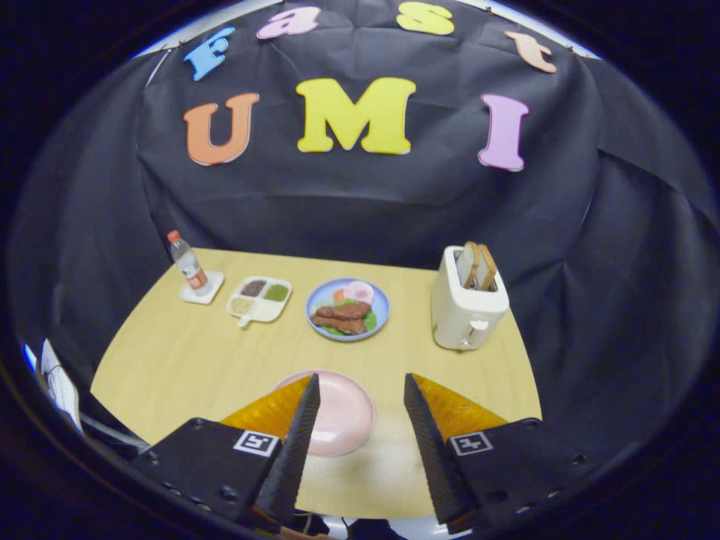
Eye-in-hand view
estimated depth of point (336, 150):
63.7 centimetres
proximity winner point (250, 366) vs point (438, 280):
point (250, 366)
sensor-to-point (212, 298) distance:
59.7 centimetres
distance point (276, 286) to point (336, 150):
48.7 centimetres
closer: point (242, 361) or point (400, 178):
point (242, 361)
point-to-point distance point (400, 178)–point (242, 361):
70.9 centimetres
point (438, 280) to point (250, 366) straight line:
50.2 centimetres
